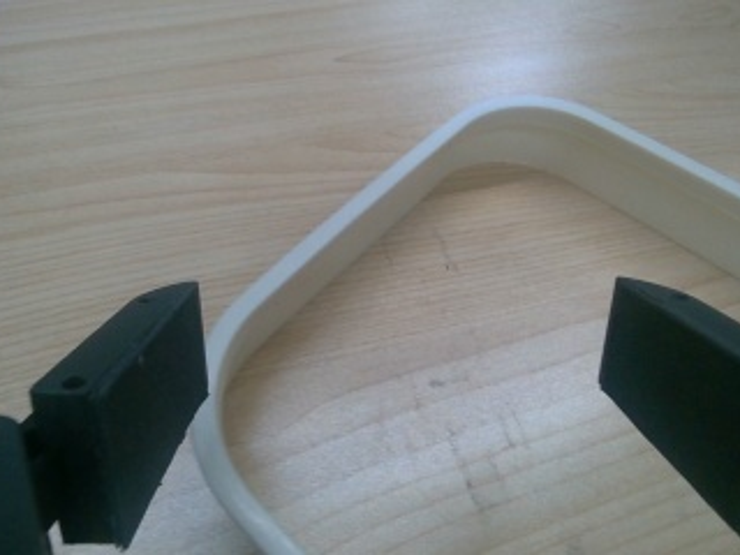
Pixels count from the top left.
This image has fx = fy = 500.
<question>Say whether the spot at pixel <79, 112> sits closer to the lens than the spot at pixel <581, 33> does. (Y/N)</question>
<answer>Y</answer>
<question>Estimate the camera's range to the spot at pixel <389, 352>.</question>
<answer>16.2 centimetres</answer>
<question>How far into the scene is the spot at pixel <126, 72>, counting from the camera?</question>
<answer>22.7 centimetres</answer>
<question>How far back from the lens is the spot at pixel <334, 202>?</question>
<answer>19.5 centimetres</answer>
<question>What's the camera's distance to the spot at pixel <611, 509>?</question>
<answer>14.1 centimetres</answer>
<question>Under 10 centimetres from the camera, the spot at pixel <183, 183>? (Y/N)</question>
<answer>N</answer>
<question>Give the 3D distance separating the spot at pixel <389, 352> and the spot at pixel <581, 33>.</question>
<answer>21.3 centimetres</answer>
